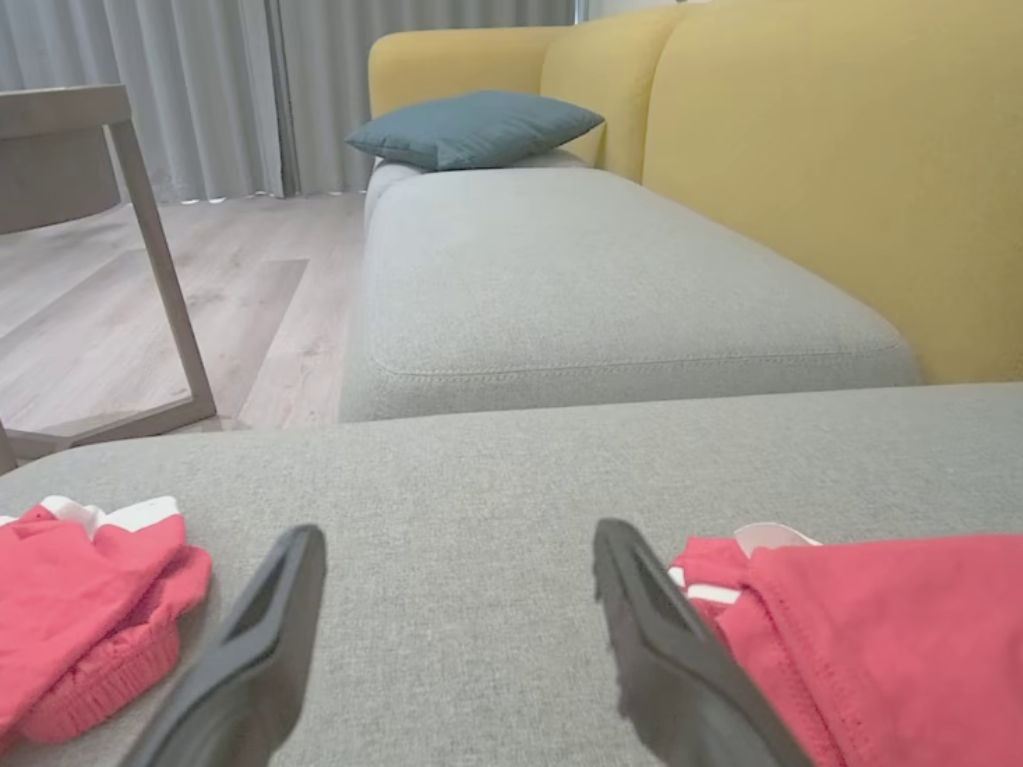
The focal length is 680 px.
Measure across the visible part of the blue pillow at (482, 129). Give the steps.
Actual size ≈ 65.7 cm
Endpoints: (347, 138), (602, 122)
Size in pixels = √((602 − 347)² + (138 − 122)²) = 256 px
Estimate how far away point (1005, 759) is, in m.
0.171
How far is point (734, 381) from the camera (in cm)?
63.0
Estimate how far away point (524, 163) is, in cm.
165.4
